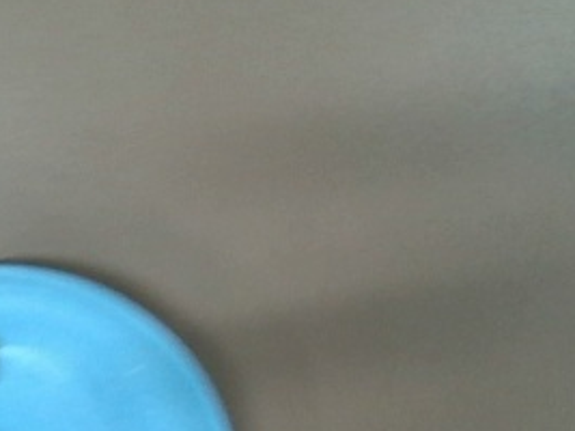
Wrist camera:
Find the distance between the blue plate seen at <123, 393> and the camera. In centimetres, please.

Somewhere near 35.3 cm.

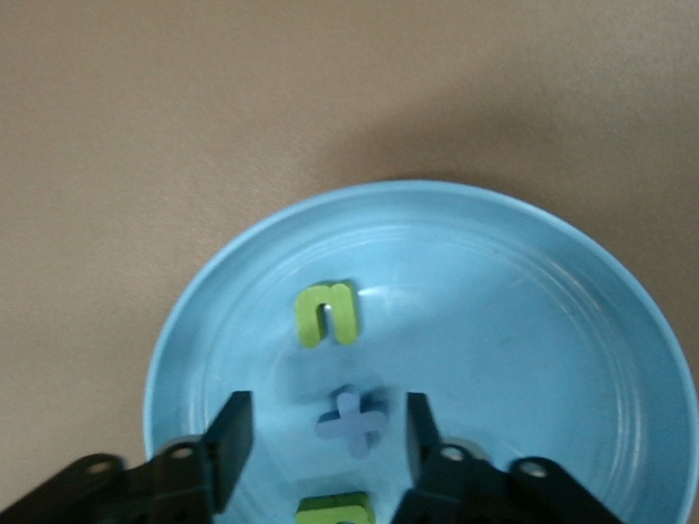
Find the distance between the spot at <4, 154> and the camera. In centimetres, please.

Somewhere near 18.2 cm.

